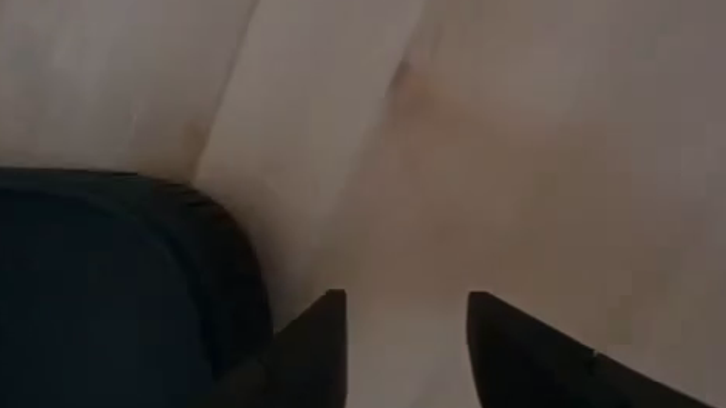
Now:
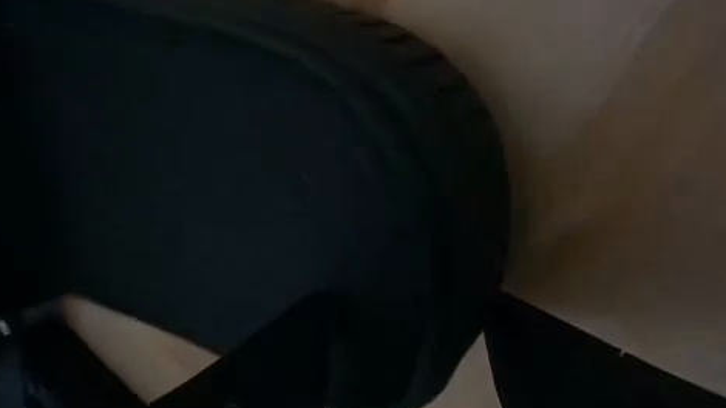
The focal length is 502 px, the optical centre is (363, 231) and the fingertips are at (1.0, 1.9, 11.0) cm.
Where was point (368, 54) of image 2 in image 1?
[187, 219]
